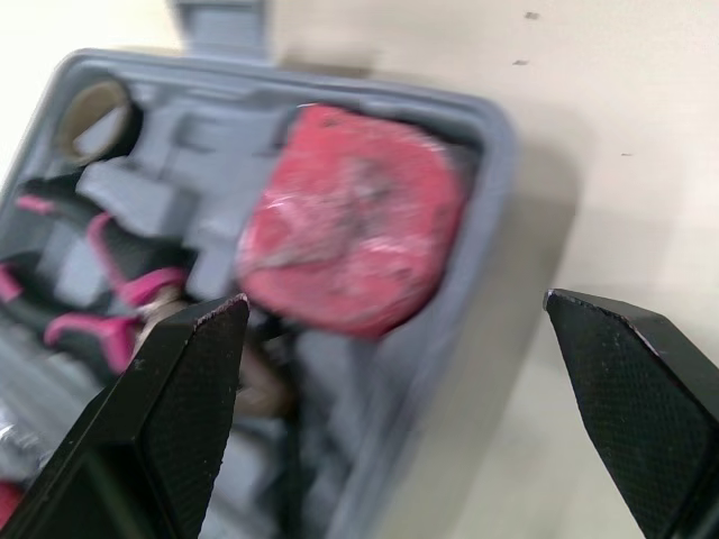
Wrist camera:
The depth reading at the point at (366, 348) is 0.112 m.
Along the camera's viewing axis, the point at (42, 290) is 0.166 m out.
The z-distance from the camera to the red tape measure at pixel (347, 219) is 0.110 m.
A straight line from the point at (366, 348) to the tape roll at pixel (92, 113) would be 0.154 m long.
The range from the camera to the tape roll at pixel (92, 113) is 0.179 m.
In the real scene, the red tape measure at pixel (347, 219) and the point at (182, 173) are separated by 0.076 m, point to point.
